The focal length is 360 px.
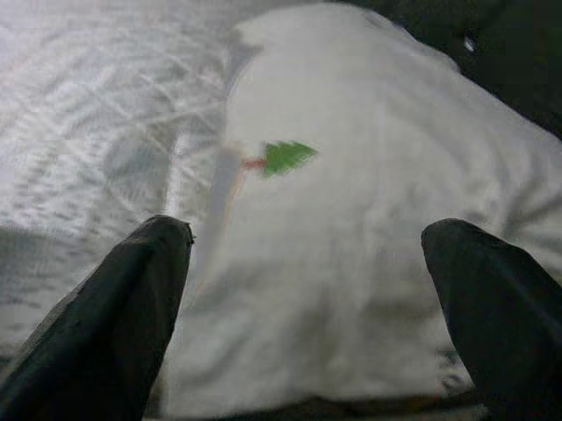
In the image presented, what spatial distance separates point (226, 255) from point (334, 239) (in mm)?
81

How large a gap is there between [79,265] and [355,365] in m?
0.27

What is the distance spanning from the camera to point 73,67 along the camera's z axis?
2.047 feet

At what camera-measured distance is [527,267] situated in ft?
0.23

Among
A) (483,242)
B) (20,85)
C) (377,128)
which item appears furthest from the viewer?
(20,85)

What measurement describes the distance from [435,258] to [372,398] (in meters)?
0.25

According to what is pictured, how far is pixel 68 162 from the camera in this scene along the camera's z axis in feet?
1.45

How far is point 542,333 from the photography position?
6.1cm

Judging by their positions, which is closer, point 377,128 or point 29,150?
point 377,128

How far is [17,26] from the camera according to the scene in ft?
2.32

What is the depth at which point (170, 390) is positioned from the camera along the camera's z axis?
27.8 cm

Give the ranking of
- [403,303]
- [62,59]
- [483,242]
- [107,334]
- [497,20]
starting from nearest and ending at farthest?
[107,334], [483,242], [403,303], [497,20], [62,59]

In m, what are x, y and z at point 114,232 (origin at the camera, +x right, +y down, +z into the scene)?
(-0.178, 0.026, 0.379)

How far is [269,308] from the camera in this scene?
26.8 cm

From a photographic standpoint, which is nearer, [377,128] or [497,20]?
[377,128]

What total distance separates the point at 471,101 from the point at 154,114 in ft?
1.45

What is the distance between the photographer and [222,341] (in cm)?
27.4

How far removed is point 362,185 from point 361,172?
0.45 inches

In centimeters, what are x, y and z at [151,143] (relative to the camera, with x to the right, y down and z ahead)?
(-18.6, -9.2, 50.7)

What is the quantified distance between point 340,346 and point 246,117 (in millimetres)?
230

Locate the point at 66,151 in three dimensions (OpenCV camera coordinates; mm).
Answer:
(-277, -73, 456)

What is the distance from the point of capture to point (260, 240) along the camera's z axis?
269mm

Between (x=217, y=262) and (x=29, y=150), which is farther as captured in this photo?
(x=29, y=150)
